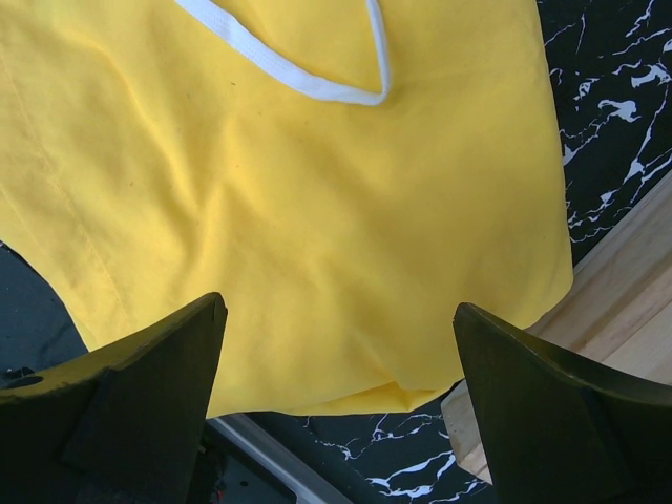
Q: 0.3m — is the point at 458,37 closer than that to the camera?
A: yes
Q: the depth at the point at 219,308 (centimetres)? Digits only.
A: 14.9
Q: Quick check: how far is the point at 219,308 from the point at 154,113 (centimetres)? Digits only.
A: 10.6
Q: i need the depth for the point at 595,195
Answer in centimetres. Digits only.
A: 23.5
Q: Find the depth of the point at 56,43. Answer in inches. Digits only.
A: 7.2
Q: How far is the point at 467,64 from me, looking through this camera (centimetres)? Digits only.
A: 17.8
